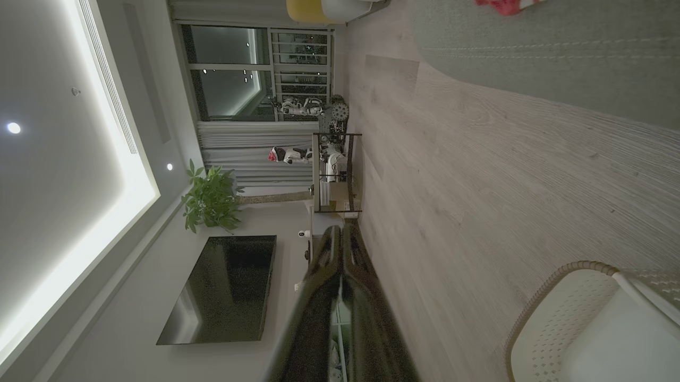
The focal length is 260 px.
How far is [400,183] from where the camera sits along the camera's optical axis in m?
1.45

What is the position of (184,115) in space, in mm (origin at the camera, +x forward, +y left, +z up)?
(3580, 2102, 1030)

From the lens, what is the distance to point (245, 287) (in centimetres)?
222.8

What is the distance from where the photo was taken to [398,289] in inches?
61.57

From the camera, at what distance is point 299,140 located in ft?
12.64

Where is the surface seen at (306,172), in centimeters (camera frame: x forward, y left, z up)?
(391.9, 48.7, 28.7)

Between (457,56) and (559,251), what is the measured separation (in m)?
0.43

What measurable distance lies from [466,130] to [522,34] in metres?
0.61

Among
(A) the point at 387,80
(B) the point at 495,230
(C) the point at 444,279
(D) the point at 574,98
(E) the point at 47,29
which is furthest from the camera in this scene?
(E) the point at 47,29

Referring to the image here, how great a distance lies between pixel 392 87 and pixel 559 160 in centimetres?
116.1

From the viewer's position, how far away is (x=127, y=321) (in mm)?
2030

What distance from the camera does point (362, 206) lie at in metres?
2.56

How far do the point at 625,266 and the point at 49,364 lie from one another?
9.599 feet

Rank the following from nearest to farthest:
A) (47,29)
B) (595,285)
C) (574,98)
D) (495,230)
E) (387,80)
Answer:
(574,98)
(595,285)
(495,230)
(387,80)
(47,29)

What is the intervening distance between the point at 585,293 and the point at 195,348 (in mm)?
2206

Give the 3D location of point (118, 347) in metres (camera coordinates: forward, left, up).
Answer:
(1.845, 1.578, -1.108)

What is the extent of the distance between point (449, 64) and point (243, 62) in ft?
12.57

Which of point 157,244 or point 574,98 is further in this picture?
point 157,244

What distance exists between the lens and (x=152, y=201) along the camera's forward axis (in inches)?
126.94

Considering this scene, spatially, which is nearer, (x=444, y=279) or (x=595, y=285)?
(x=595, y=285)

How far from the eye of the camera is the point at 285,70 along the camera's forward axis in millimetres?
3659

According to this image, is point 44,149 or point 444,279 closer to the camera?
point 444,279

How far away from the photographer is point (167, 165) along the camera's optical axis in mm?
3557
